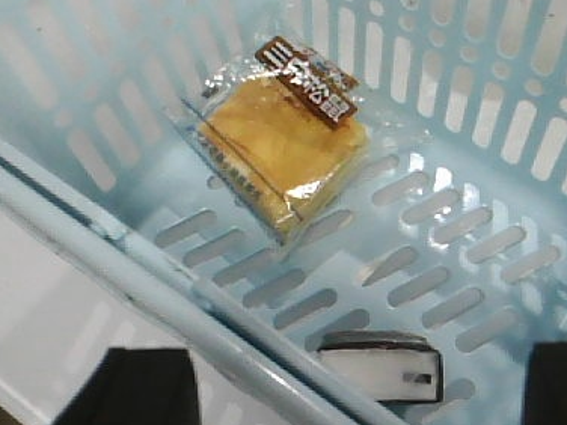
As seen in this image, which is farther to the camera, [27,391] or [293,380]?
[27,391]

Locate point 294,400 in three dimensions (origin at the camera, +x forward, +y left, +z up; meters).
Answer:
(0.208, -0.003, -0.052)

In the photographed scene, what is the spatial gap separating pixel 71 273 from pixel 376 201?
0.594ft

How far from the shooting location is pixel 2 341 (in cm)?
42.8

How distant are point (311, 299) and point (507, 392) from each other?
115mm

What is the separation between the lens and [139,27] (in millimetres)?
389

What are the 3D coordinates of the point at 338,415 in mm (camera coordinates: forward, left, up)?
(204, -15, -55)

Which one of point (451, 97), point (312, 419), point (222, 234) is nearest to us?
point (312, 419)

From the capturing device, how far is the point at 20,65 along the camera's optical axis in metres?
0.337

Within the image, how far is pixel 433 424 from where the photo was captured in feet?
1.225

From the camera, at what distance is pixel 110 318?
0.427 meters

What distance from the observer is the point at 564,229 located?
0.413m

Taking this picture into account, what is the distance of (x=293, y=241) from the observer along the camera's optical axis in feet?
1.391

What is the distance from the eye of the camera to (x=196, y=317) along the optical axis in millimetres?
220

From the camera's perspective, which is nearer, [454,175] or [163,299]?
[163,299]

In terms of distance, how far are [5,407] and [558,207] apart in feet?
1.052

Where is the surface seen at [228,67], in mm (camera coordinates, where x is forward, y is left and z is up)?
(462, 34, 90)

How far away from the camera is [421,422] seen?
1.228 ft

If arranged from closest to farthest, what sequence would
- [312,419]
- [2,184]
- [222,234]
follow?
[312,419] < [2,184] < [222,234]

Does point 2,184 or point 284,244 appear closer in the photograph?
point 2,184

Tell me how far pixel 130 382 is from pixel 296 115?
1.042ft

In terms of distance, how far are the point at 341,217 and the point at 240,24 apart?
13.0 centimetres
